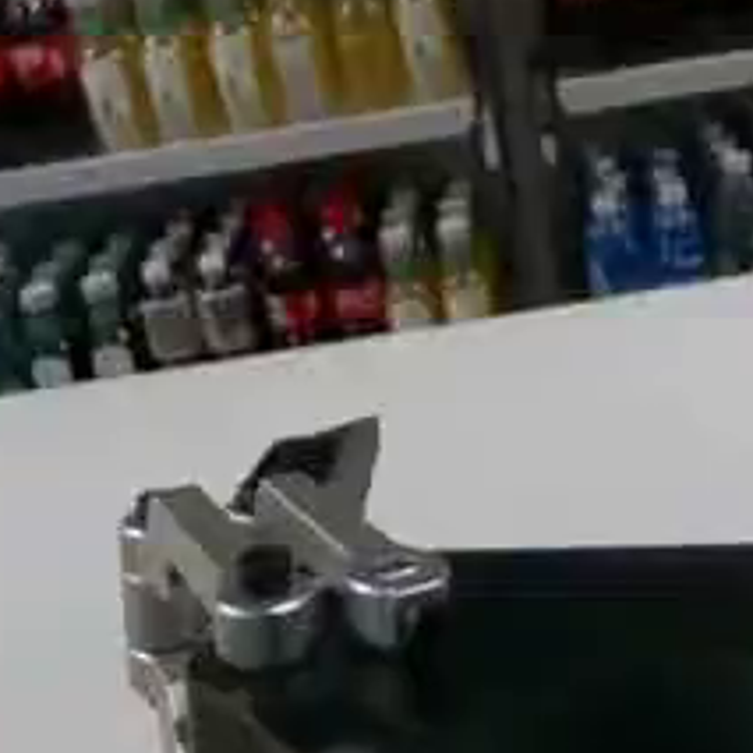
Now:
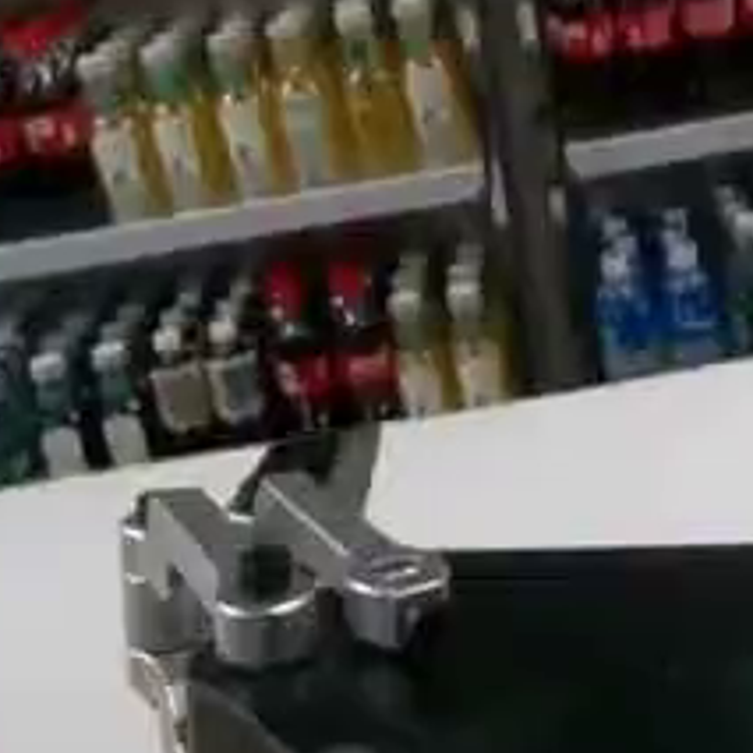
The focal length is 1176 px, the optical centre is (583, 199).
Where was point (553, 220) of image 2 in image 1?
[543, 160]
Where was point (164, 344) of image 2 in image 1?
[152, 276]
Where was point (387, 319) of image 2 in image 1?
[376, 253]
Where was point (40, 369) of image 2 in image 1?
[30, 299]
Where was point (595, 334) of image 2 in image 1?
[583, 264]
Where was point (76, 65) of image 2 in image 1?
out of view
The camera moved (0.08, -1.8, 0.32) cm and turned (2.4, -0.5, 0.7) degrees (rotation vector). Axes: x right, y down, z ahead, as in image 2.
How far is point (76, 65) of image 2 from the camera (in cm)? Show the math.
In image 1: out of view, so can't triangulate
Estimated depth ≈ 132.6 cm
